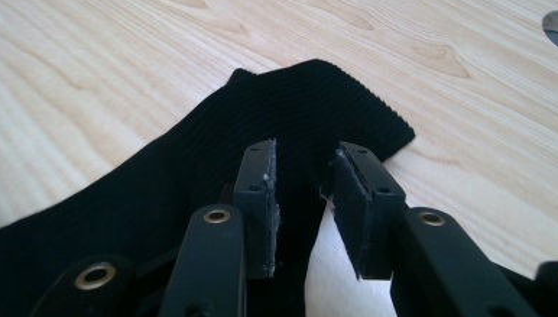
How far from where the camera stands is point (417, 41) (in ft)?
0.67

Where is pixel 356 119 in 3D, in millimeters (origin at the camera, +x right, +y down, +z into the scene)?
(38, -19, 154)

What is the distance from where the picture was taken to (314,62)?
0.584 feet

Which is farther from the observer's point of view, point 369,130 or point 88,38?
point 88,38

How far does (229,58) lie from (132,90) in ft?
0.19

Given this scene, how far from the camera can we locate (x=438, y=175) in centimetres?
15.8

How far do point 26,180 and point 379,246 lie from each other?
162 millimetres

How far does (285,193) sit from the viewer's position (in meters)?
0.13

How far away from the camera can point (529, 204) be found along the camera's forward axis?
0.15 meters

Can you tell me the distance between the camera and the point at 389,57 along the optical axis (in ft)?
0.64

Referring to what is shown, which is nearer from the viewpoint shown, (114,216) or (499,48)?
(114,216)

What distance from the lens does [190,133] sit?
142 millimetres

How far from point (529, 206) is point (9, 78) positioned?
284 mm

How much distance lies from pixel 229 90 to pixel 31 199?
105 mm

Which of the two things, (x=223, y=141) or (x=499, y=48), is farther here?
(x=499, y=48)

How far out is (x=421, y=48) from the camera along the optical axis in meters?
0.20

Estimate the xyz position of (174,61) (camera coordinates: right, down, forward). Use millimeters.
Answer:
(-62, -58, 186)

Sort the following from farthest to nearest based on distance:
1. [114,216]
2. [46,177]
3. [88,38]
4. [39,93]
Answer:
[88,38]
[39,93]
[46,177]
[114,216]

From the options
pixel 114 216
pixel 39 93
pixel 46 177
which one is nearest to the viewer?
pixel 114 216

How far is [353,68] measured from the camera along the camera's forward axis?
0.19 meters

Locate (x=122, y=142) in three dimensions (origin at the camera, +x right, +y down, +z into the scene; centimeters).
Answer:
(-8.0, -0.8, 16.0)

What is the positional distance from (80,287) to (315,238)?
92mm

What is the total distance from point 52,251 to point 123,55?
0.12m
